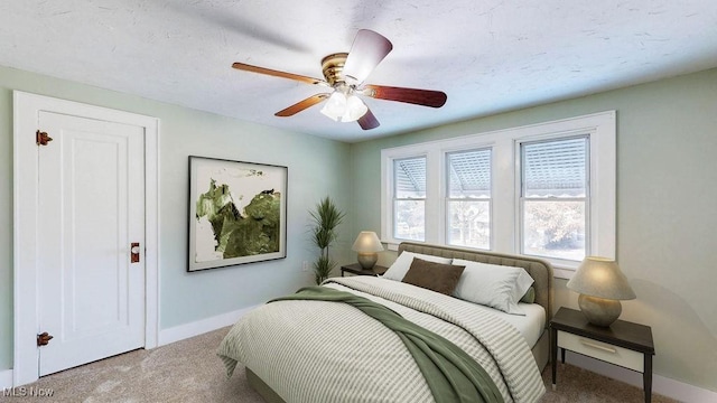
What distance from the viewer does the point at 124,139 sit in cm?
268

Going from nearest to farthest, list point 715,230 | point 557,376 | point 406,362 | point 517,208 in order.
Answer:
1. point 406,362
2. point 715,230
3. point 557,376
4. point 517,208

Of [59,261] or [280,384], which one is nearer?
[280,384]

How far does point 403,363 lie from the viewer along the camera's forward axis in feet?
4.95

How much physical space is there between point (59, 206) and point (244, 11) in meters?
2.22

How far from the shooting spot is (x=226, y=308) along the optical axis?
133 inches

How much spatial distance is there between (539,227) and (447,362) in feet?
6.45

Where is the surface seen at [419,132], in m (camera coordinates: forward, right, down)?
(3.76, 0.76, -0.86)

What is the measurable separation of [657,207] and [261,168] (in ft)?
12.0

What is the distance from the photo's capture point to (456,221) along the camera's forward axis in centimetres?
350

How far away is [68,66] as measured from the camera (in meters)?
2.14

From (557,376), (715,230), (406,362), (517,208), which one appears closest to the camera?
(406,362)

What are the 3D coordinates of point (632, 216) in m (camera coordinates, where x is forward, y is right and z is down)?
(2.36, 2.15, 0.12)

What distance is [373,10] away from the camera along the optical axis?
1.47 meters

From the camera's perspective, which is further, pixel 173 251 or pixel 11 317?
pixel 173 251

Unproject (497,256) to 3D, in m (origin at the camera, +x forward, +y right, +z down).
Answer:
(2.96, 1.37, 0.54)

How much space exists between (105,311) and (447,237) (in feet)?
11.2

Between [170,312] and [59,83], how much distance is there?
2175 mm

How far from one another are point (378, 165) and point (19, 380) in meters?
3.88

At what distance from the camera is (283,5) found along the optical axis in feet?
4.70

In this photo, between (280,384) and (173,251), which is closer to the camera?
(280,384)

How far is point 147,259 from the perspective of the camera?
9.17 feet

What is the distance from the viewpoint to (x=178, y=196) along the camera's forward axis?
3.01m
